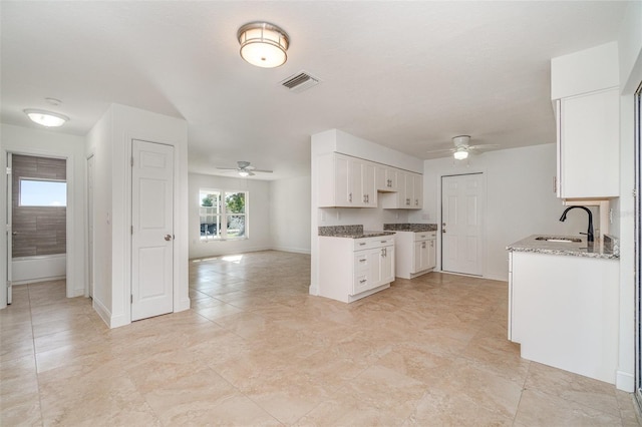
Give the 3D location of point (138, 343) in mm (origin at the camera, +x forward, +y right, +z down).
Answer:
(2721, -1764, 1259)

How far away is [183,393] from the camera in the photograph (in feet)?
6.38

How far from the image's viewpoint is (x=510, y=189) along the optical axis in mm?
5301

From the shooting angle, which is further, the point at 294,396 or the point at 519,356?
the point at 519,356

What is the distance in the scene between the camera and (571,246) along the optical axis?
2.58m

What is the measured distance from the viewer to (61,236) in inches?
223

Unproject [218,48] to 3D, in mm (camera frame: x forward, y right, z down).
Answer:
(2080, -762, -1222)

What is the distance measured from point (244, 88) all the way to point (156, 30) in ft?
3.19

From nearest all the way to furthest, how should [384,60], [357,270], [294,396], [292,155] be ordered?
[294,396] → [384,60] → [357,270] → [292,155]

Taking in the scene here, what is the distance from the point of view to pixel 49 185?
221 inches

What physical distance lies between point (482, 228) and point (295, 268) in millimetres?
4082

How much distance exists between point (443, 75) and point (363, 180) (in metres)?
2.32

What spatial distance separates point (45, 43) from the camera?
2.05 metres

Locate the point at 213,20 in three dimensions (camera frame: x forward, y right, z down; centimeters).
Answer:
(178, -68, -122)

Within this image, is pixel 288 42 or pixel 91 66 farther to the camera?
pixel 91 66

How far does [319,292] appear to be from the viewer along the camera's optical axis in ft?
14.3

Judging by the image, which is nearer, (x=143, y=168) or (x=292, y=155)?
(x=143, y=168)

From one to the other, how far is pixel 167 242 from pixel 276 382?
2.35 metres

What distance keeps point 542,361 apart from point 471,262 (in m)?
3.56

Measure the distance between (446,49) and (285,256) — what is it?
7.21m

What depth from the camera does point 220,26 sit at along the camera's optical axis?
1.83 m

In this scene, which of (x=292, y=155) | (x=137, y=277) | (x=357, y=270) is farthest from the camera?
(x=292, y=155)

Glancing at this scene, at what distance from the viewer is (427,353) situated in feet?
8.23
